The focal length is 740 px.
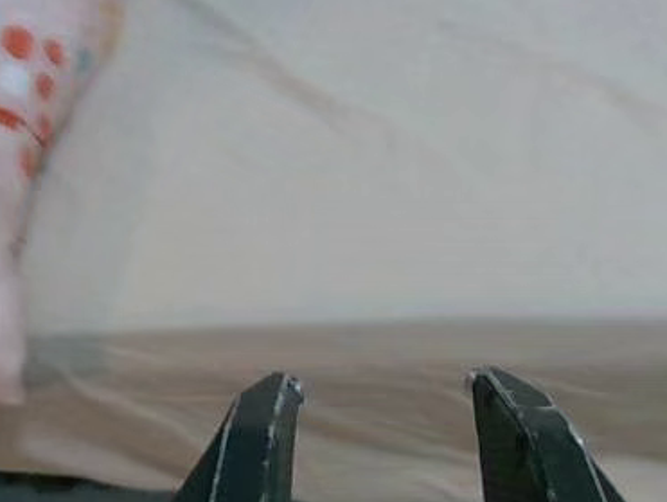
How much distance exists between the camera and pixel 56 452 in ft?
2.038

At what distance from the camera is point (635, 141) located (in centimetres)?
61.4

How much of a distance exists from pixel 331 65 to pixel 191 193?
201 mm

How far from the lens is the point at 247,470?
83 mm

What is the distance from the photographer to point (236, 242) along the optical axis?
0.568 meters

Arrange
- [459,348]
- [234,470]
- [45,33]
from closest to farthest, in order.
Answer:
[234,470] < [459,348] < [45,33]

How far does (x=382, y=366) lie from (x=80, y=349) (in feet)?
0.724

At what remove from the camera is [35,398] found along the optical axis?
0.567 metres

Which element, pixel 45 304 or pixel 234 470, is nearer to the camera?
pixel 234 470

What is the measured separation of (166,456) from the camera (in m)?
0.613

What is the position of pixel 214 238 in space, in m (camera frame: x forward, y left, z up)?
(0.572, 0.092, 0.009)

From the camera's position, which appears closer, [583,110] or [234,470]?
[234,470]

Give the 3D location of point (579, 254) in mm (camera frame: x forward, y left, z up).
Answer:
(539, -179, -3)

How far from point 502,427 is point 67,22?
671 millimetres

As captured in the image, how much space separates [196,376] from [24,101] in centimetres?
25.8

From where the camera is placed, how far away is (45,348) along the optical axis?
0.538m

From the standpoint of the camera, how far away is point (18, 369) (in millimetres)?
486

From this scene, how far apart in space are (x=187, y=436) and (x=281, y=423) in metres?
0.524

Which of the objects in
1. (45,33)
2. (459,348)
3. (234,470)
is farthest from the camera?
(45,33)

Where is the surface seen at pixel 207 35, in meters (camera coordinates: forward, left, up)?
(0.762, 0.129, 0.220)

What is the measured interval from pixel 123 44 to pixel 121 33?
0.022 metres

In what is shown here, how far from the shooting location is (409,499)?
0.631m

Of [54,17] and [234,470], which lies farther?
[54,17]
